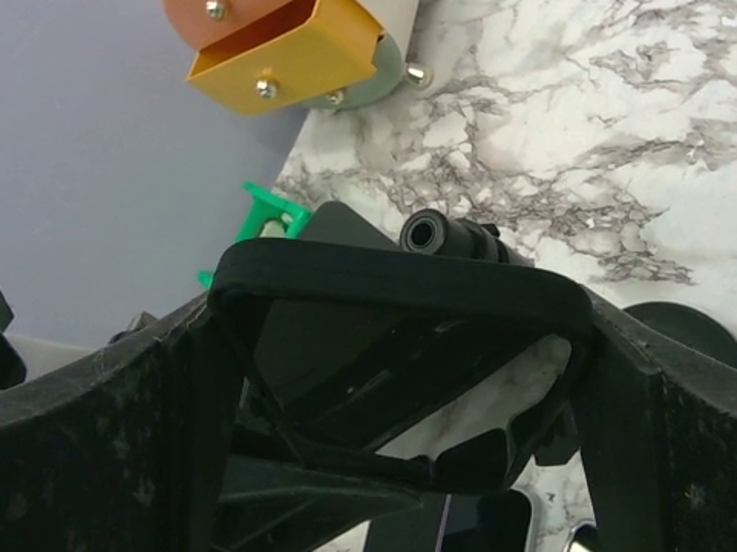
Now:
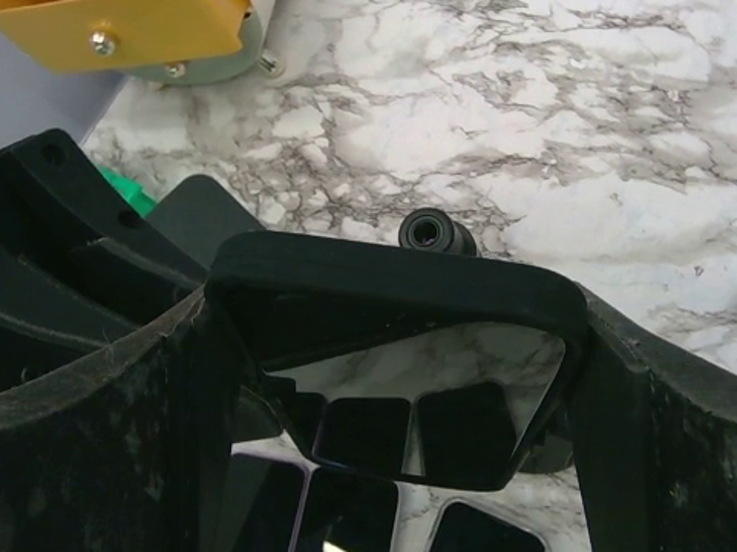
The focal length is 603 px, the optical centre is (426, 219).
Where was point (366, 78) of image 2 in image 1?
[506, 76]
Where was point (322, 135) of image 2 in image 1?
[466, 141]
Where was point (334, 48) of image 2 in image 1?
[476, 49]
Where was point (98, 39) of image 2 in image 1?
[262, 85]
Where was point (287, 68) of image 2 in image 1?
[434, 77]
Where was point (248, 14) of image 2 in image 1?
[382, 37]
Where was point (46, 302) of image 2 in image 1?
moved
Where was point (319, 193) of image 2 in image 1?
[463, 200]
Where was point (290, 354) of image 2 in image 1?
moved
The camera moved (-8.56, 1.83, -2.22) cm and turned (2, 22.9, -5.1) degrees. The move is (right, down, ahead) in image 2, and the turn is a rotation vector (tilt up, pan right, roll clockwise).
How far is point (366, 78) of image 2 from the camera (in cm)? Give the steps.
In image 1: (506, 76)
Lens distortion: small
Corrected for the turn = (506, 76) rotated by (-2, -22.9, 5.1) degrees = (273, 92)
Shift in x = 273 - 366 = -93 px
Pixels from centre = 273 - 426 = -153 px
Depth = (focal length · move right - pixels from centre · move ahead) / shift = (603 · (-8.56) - (-153) · (-2.22)) / (-93) = (-5161.68 - 339.66) / (-93) = -5501.34 / (-93) = 59.2 cm
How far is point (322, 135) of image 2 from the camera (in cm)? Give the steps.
In image 1: (466, 141)
Lens distortion: small
Corrected for the turn = (466, 141) rotated by (-2, -22.9, 5.1) degrees = (224, 152)
Shift in x = 224 - 322 = -98 px
Pixels from centre = 224 - 426 = -202 px
Depth = (focal length · move right - pixels from centre · move ahead) / shift = (603 · (-8.56) - (-202) · (-2.22)) / (-98) = (-5161.68 - 448.44) / (-98) = -5610.12 / (-98) = 57.2 cm
